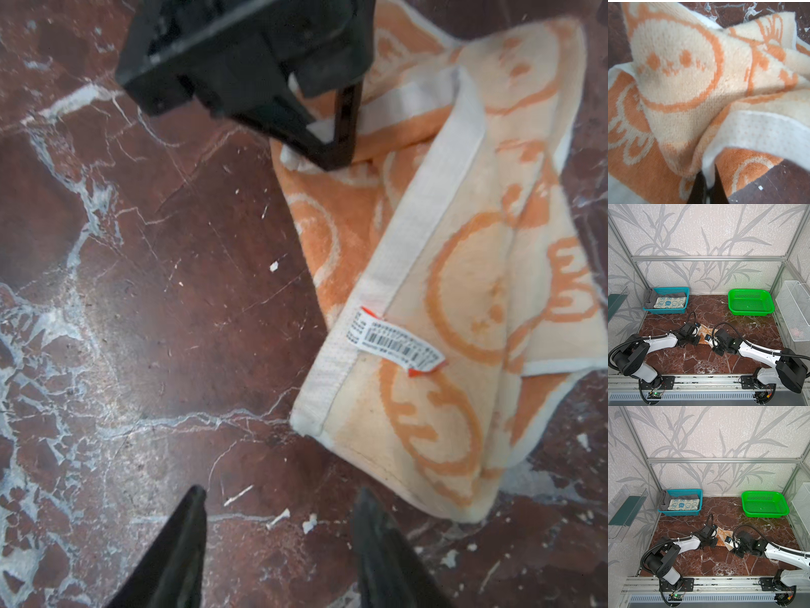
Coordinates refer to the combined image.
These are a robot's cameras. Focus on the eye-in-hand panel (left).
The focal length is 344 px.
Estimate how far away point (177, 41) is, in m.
0.09
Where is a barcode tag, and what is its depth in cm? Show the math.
Pixel: (396, 343)
Endpoints: (351, 321), (434, 368)
Span in pixels = √((434 − 351)² + (368 − 321)²) = 95 px
Physical span ≈ 3.4 cm
Distance = focal length × physical span ÷ span in pixels = 344 × 3.4 ÷ 95 = 12.3 cm
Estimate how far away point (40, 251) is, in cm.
17.7
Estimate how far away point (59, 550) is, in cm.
15.5
